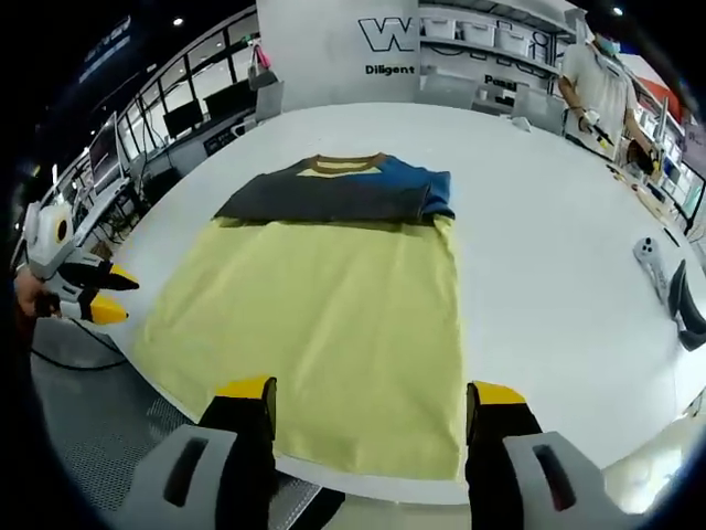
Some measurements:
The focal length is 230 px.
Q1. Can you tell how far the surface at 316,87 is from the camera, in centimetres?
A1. Around 197.2 centimetres.

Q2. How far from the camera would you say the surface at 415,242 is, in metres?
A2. Around 0.244 metres.

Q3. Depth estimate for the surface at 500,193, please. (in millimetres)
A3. Roughly 304 millimetres.

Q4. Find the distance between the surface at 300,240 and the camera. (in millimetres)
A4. The surface at 300,240 sits about 261 millimetres away.

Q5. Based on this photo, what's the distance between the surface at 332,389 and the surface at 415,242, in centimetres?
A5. Estimated: 16.7 centimetres.

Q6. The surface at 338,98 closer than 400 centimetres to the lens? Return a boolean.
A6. True

